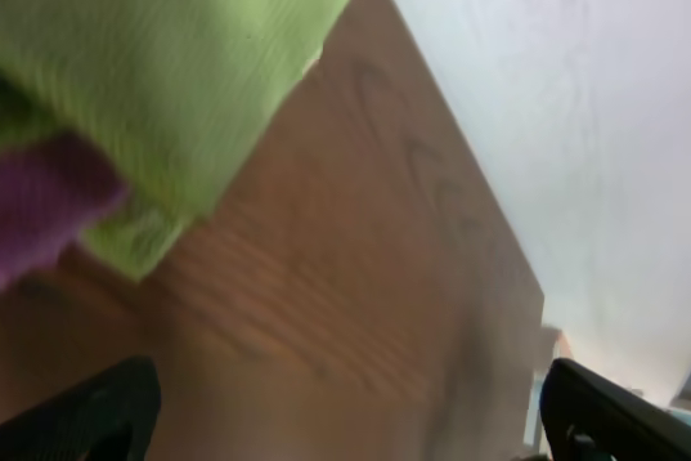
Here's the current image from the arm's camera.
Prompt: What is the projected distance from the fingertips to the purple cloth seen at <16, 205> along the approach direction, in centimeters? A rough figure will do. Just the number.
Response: 2

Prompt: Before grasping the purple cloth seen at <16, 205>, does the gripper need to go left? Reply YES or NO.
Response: YES

